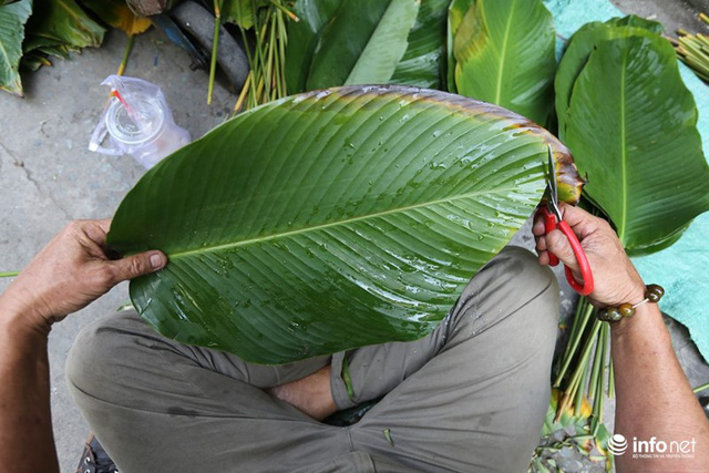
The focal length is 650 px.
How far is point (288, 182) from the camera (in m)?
0.619
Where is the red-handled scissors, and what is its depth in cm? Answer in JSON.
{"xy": [569, 234], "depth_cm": 66.9}
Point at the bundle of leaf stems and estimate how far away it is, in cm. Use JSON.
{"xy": [584, 366], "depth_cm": 104.0}
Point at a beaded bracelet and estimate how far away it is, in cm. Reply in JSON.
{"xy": [629, 308], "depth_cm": 76.6}
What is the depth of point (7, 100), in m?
1.179
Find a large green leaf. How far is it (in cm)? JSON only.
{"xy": [331, 219], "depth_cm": 62.6}
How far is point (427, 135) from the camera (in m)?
0.607
